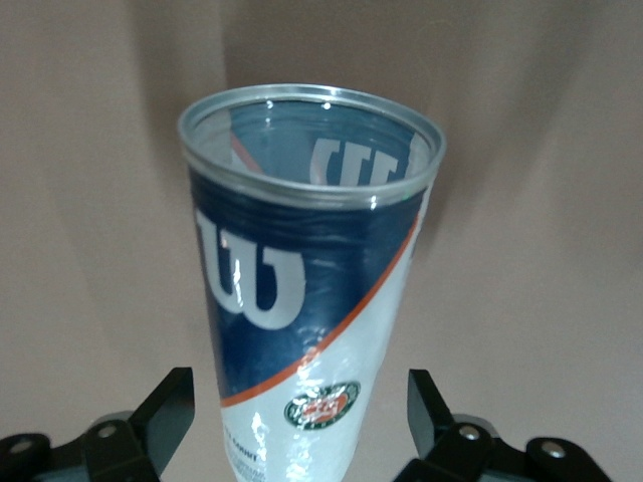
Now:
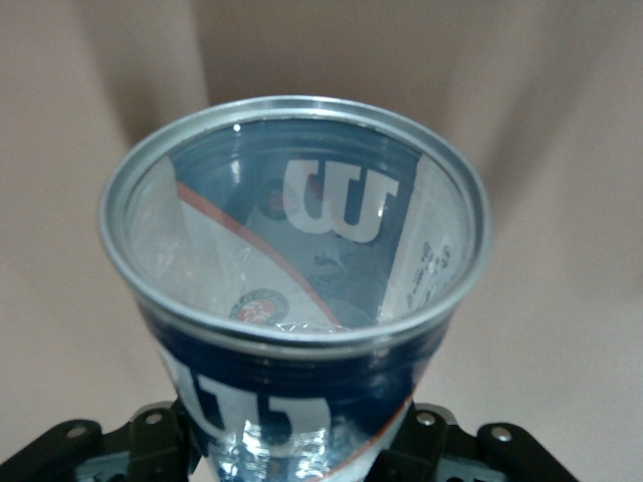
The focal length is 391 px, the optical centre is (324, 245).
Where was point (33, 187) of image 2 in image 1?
[65, 125]
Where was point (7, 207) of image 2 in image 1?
[38, 145]
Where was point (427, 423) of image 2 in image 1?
on the gripper
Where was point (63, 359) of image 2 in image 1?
[71, 316]
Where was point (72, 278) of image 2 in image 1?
[91, 224]
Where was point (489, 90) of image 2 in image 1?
[488, 41]
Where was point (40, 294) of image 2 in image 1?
[58, 241]
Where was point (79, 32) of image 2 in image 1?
out of view
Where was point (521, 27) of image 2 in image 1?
out of view
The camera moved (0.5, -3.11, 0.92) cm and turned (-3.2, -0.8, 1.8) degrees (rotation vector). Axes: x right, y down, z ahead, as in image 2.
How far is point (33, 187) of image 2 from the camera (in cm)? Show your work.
In image 1: (65, 125)
Lens distortion: small
Corrected for the turn = (65, 125) rotated by (3.2, 0.8, -1.8) degrees = (64, 110)
Parallax in y = 110 - 187 = -77 px
Pixels from centre = 110 - 245 = -135 px
Depth = (focal length * move down - pixels from centre * move ahead) / parallax = (391 * (-3.11) - (-135) * 0.92) / (-77) = (-1216.01 - (-124.2)) / (-77) = -1091.81 / (-77) = 14.2 cm
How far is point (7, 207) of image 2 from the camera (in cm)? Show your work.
In image 1: (38, 145)
Lens distortion: small
Corrected for the turn = (38, 145) rotated by (3.2, 0.8, -1.8) degrees = (39, 132)
Parallax in y = 132 - 207 = -75 px
Pixels from centre = 132 - 245 = -113 px
Depth = (focal length * move down - pixels from centre * move ahead) / parallax = (391 * (-3.11) - (-113) * 0.92) / (-75) = (-1216.01 - (-103.96)) / (-75) = -1112.05 / (-75) = 14.8 cm
